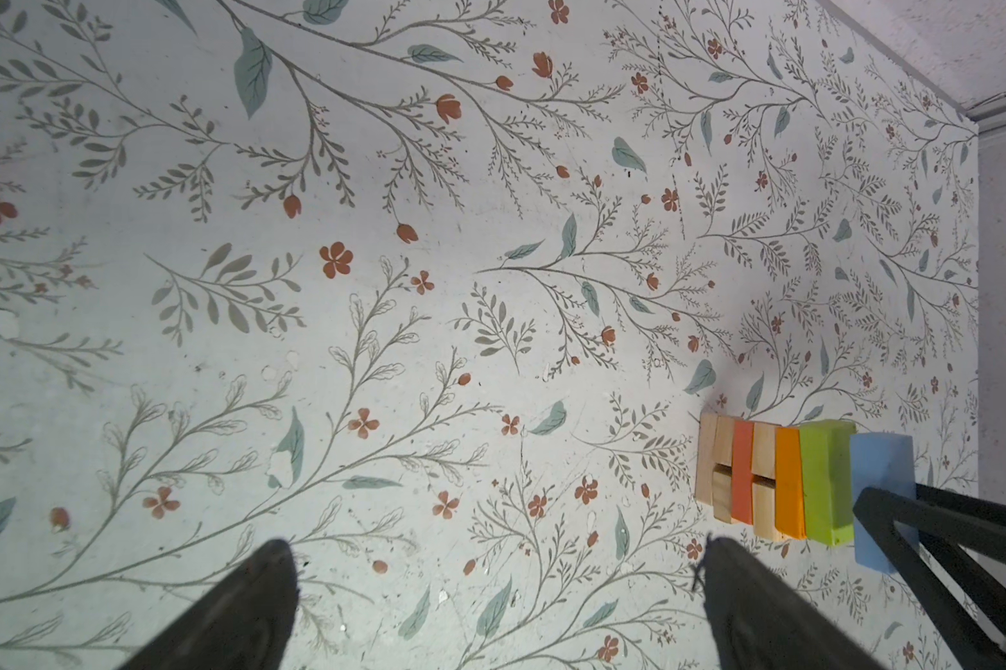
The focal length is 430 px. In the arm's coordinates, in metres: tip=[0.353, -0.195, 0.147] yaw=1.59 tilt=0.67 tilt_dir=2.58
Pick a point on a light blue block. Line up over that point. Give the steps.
Light blue block: at (881, 454)
Spot straight below the gripper: (389, 442)
Gap right in the image ~ 0.222 m
Gap up in the image ~ -0.003 m
Image right, in the arm's axes = (cos(yaw), sin(yaw)) = (cos(1.59), sin(1.59)) = (-0.019, 1.000)
Image up, in the arm's axes = (-sin(yaw), cos(yaw)) = (-1.000, -0.019)
Move = gap right * image right + gap up * image up = 0.222 * (-0.019, 1.000) + (-0.003) * (-1.000, -0.019) = (-0.001, 0.222) m
Goal = tip + move = (0.353, -0.195) + (-0.001, 0.222) = (0.352, 0.027) m
Distance to move = sqrt((-0.001)**2 + 0.222**2) = 0.222 m
Lined up already (within 0.02 m)? 0.222 >= 0.02, so no
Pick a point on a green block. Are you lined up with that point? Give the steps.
Green block: at (821, 435)
Spot straight below the gripper: (389, 442)
Gap right in the image ~ 0.225 m
Gap up in the image ~ 0.000 m
Image right, in the arm's axes = (cos(yaw), sin(yaw)) = (cos(1.59), sin(1.59)) = (-0.019, 1.000)
Image up, in the arm's axes = (-sin(yaw), cos(yaw)) = (-1.000, -0.019)
Move = gap right * image right + gap up * image up = 0.225 * (-0.019, 1.000) + 0.000 * (-1.000, -0.019) = (-0.004, 0.225) m
Goal = tip + move = (0.353, -0.195) + (-0.004, 0.225) = (0.349, 0.030) m
Distance to move = sqrt((-0.004)**2 + 0.225**2) = 0.225 m
Lined up (within 0.02 m)? 0.225 >= 0.02, so no
